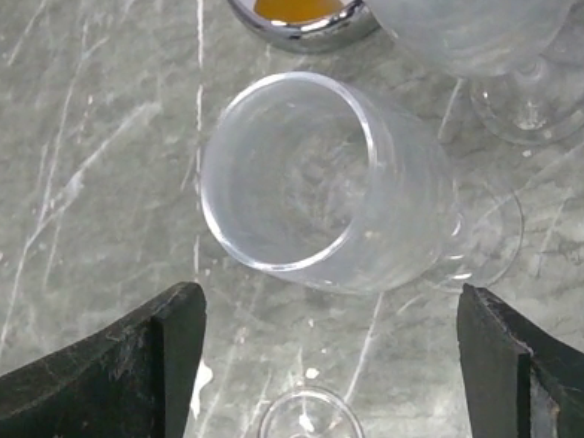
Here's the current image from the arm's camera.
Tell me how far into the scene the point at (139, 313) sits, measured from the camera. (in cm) 13 cm.
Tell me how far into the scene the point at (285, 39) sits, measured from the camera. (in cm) 40 cm.
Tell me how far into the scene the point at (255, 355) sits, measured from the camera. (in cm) 39 cm.
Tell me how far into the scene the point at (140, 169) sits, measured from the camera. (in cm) 46 cm.
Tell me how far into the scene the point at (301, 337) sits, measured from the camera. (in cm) 38 cm.
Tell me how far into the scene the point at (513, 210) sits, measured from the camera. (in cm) 32 cm.
